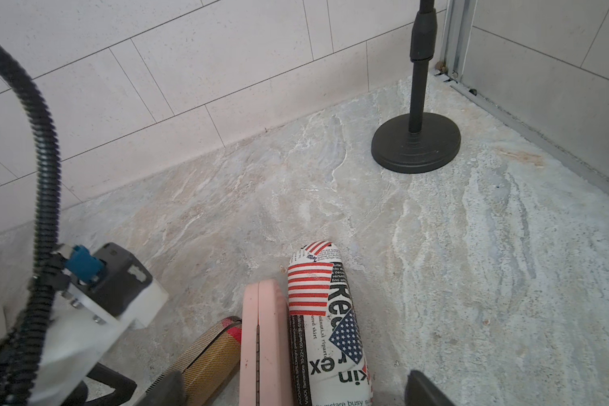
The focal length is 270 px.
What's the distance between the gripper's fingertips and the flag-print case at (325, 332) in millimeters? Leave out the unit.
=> 140
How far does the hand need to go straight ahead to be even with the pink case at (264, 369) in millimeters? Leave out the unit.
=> 69
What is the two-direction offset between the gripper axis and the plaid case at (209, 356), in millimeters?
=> left 69, then down 101
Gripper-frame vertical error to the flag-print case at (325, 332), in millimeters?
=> down 88
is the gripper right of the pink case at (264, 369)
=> Yes.
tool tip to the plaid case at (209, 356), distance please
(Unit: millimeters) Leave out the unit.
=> 154
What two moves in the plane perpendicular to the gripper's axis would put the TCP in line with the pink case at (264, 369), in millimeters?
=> left 20, then down 82
